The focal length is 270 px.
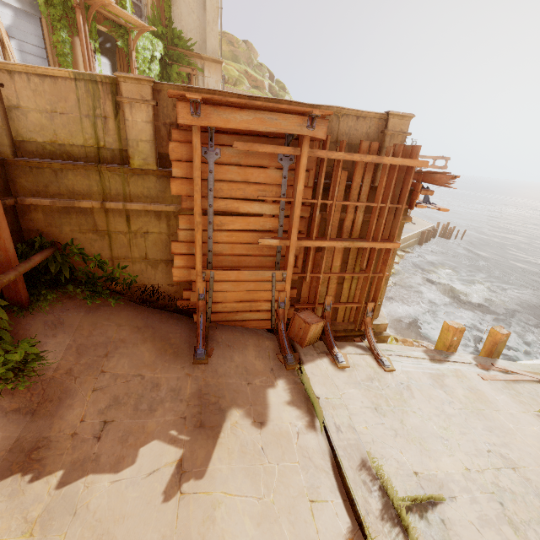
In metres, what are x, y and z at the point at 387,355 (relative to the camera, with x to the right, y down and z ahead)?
(3.07, 2.23, 7.04)

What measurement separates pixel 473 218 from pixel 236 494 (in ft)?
214

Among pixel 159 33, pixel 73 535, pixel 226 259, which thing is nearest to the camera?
pixel 73 535

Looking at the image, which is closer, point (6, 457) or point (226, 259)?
point (6, 457)

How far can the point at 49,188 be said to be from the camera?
5039 mm

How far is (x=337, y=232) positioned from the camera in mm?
6539

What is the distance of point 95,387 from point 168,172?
3.98m

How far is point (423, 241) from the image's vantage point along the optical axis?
26.5 meters

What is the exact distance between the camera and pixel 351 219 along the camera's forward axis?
636cm

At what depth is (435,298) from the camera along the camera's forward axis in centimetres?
1688

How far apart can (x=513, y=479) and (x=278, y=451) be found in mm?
4129

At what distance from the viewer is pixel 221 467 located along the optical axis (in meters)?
3.59

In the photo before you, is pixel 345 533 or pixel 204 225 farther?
pixel 204 225

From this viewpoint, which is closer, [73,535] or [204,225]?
[73,535]

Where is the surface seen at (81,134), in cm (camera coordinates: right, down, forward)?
(-342, -246, 490)

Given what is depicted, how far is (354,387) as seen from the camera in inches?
221

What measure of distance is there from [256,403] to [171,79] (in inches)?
637

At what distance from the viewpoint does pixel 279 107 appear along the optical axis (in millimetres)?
4590

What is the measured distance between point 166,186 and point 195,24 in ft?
45.7

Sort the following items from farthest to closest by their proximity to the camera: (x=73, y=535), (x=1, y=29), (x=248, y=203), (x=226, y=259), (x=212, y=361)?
1. (x=1, y=29)
2. (x=226, y=259)
3. (x=248, y=203)
4. (x=212, y=361)
5. (x=73, y=535)

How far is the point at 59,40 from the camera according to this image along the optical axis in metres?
9.09

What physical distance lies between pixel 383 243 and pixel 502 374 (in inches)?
225

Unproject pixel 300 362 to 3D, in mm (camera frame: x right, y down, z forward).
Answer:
(659, 1978, 5781)
